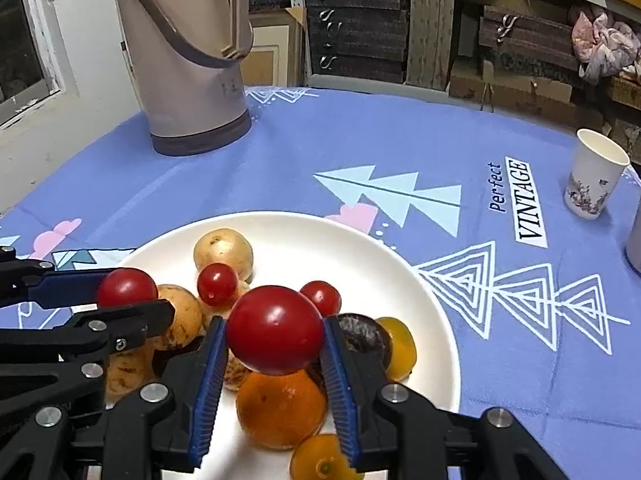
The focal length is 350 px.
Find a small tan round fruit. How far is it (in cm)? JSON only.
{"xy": [219, 246], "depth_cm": 25.0}
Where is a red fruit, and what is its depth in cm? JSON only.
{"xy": [273, 324], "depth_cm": 10.7}
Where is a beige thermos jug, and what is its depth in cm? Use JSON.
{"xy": [186, 36], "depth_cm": 36.7}
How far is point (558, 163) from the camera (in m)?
0.359
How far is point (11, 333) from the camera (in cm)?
8.8
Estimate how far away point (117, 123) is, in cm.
140.2
